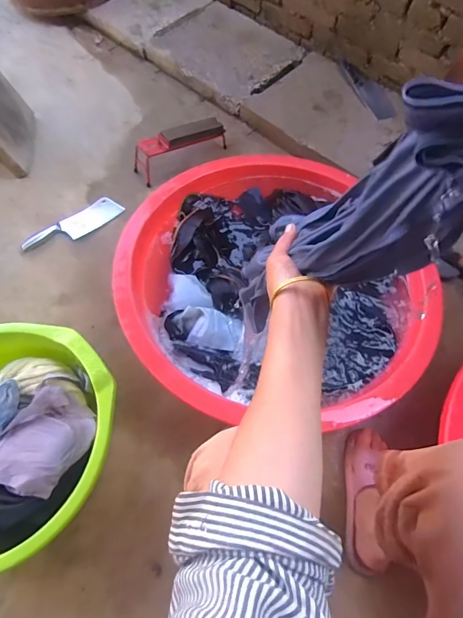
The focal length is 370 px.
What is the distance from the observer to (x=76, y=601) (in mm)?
682

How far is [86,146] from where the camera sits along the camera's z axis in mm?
1233

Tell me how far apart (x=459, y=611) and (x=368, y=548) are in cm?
38.9

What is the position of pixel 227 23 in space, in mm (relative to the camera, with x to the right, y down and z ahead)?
(-18, -1182, 1538)

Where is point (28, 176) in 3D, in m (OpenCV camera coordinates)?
(-0.625, -0.408, 1.143)

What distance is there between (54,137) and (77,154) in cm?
11.7

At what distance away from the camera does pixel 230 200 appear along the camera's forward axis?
0.982 metres

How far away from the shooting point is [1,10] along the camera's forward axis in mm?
1625

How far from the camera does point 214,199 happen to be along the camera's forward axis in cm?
96.4

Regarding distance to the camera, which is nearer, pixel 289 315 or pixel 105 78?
pixel 289 315

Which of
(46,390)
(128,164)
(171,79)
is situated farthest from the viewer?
(171,79)

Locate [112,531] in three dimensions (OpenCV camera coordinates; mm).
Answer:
(-231, 431, 720)

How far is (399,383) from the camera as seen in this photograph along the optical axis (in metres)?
0.711

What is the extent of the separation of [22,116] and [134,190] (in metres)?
0.445

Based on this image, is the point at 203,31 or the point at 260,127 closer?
the point at 260,127

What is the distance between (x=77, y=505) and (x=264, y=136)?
47.07 inches

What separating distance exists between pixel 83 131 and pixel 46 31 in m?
0.728

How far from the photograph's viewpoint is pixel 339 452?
78.8 centimetres

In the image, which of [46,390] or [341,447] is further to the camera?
[341,447]

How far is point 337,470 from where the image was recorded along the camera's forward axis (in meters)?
0.768

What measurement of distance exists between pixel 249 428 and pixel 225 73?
1.453m

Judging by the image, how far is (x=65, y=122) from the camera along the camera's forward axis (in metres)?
1.279

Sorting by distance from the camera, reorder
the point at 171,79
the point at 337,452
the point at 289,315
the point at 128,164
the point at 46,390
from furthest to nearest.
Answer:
the point at 171,79 > the point at 128,164 > the point at 337,452 > the point at 46,390 > the point at 289,315
